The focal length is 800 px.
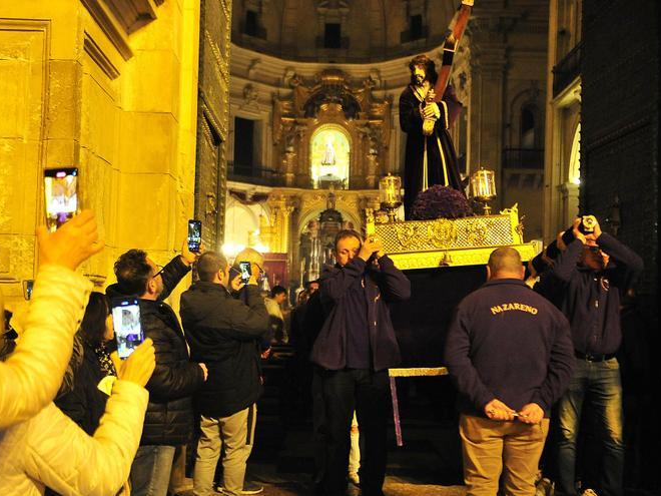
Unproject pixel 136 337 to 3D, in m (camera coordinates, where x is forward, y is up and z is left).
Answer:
(2.73, -0.31, 0.67)

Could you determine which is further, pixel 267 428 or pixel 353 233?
pixel 267 428

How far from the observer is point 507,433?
4.56m

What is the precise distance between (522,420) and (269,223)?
3255cm

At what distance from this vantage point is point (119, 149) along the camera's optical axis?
6.64 m

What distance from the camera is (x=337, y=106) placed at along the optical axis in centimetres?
3801

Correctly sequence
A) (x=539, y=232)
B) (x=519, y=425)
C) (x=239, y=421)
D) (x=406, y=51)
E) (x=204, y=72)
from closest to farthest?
(x=519, y=425) → (x=239, y=421) → (x=204, y=72) → (x=539, y=232) → (x=406, y=51)

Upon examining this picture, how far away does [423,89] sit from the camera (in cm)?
922

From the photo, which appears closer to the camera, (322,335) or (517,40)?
(322,335)

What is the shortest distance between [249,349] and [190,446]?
2.19 metres

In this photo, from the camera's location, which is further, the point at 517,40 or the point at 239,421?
the point at 517,40

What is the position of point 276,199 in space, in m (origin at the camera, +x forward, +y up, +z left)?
(36.82, 2.23, 2.48)

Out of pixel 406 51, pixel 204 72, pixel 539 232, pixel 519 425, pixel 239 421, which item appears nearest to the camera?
pixel 519 425

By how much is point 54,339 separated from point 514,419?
10.4 ft

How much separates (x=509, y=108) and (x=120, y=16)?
20672 millimetres

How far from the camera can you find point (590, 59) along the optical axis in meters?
9.25

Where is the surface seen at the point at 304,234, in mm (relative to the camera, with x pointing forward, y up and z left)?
(37364, 612, 1202)

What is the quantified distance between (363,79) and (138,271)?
34.7 meters

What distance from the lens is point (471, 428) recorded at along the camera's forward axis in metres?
4.62

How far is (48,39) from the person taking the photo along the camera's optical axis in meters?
4.98

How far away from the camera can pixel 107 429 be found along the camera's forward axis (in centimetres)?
222

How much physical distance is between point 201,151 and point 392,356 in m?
3.71

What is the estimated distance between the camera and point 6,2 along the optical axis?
4950 millimetres
